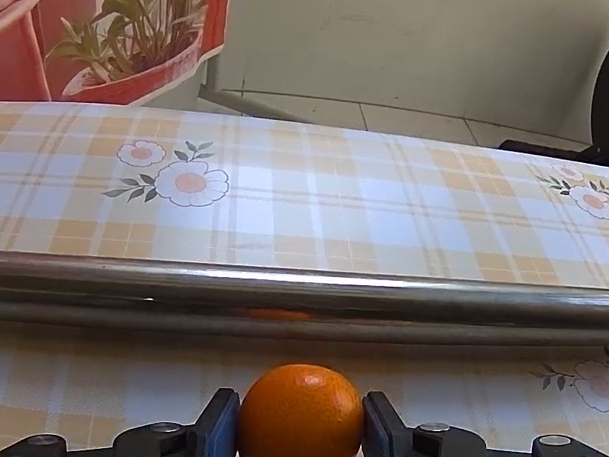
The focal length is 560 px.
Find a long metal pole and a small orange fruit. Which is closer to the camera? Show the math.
Long metal pole: pixel (25, 287), depth ≈ 19.2 cm
Small orange fruit: pixel (301, 421), depth ≈ 12.8 cm
Comparison: 12.8 < 19.2
Answer: small orange fruit
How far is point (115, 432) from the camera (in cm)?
18.1
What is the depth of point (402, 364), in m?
0.223
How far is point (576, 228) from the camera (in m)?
0.316
